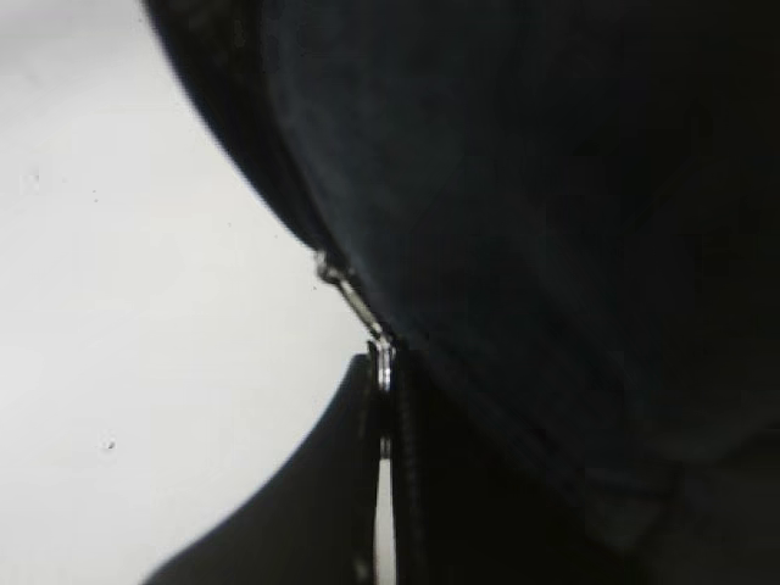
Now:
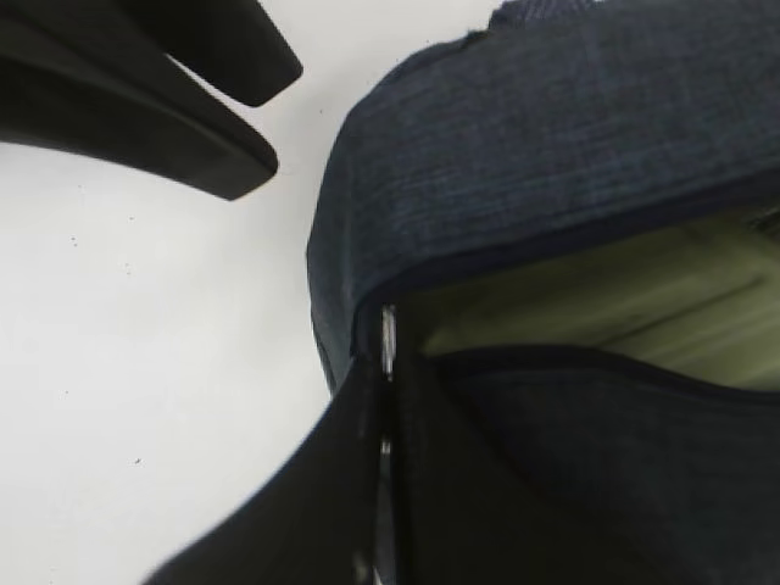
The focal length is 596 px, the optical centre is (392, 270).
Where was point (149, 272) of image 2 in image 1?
[106, 210]
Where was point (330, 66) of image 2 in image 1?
out of view
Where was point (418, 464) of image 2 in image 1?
on the gripper
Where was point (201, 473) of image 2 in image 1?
[177, 463]
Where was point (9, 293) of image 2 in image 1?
out of view
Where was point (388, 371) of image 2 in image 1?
on the gripper
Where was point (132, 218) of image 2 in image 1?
[86, 153]
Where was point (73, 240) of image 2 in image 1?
[16, 191]
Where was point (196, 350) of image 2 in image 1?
[167, 295]
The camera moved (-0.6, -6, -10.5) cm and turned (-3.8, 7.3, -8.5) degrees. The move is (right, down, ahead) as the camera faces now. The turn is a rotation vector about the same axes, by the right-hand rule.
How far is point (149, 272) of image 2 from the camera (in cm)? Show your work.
Same point in image 1: (106, 210)
Lens distortion: small
With the camera's turn undone = (106, 210) rotated by (3.8, -7.3, 8.5) degrees = (19, 113)
Shift in y = 113 − 272 = -159 px
Pixels from centre = 113 − 270 = -157 px
Depth = (focal length × move down − pixels from centre × move ahead) / shift = (596 × (-6) − (-157) × (-10.5)) / (-159) = (-3576 − 1648.5) / (-159) = -5224.5 / (-159) = 32.9 cm
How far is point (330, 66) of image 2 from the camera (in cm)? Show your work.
Same point in image 1: out of view, so can't triangulate
Depth by eye ≈ 39.8 cm
